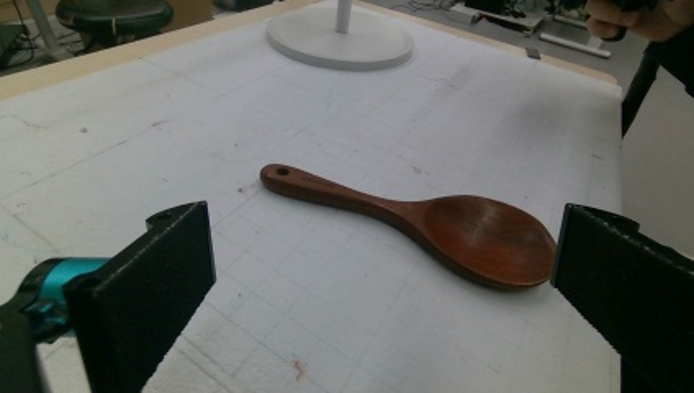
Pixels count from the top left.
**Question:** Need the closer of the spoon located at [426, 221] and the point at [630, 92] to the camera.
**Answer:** The spoon located at [426, 221]

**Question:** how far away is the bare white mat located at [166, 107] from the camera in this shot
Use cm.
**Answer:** 33.6 cm

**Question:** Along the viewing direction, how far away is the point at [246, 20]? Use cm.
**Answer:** 56.3 cm

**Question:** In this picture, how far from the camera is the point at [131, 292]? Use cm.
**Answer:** 6.4 cm

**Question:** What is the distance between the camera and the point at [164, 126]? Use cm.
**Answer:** 31.2 cm

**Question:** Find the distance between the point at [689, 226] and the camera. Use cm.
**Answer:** 127.2 cm

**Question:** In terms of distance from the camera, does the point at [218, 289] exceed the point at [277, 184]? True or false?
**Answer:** False

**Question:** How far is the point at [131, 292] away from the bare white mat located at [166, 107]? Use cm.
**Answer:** 31.9 cm

